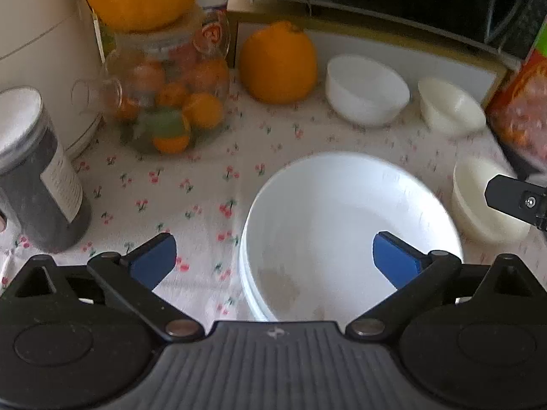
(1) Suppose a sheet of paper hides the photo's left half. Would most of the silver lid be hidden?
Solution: Yes
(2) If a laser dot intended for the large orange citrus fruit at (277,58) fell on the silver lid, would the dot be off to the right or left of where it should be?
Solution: Left
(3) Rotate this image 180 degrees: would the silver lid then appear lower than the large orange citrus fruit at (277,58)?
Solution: No
